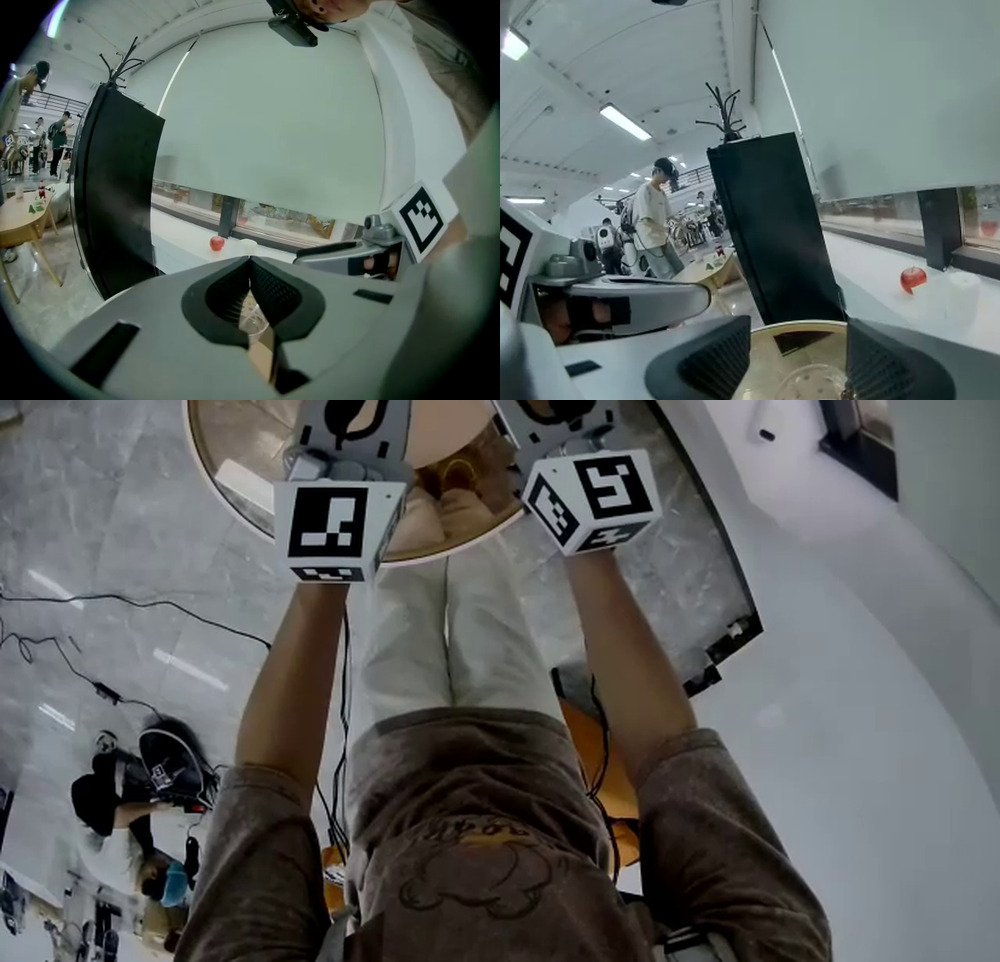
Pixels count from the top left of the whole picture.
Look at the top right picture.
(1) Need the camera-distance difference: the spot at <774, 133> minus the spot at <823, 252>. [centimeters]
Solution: 144.2 cm.
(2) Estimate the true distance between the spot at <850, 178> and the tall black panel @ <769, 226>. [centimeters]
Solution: 44.9 cm.
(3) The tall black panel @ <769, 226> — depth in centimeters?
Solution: 78.5 cm.
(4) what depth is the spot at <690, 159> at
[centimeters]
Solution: 481.9 cm.
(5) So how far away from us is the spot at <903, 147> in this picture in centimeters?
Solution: 42.7 cm.
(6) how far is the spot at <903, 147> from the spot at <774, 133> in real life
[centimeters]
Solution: 191.4 cm.
